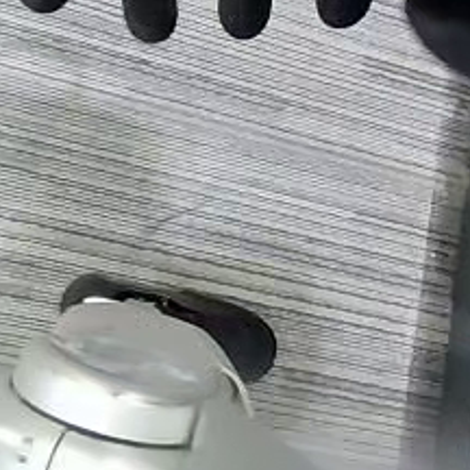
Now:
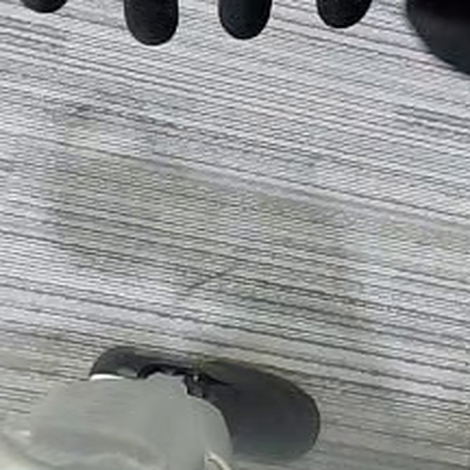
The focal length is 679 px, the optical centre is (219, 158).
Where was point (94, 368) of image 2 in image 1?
[66, 294]
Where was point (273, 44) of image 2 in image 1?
out of view
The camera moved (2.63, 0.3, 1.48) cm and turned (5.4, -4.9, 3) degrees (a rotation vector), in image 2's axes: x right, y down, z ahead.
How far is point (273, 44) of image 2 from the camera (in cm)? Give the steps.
Match in image 1: out of view, so can't triangulate
Estimated depth: about 59.5 cm
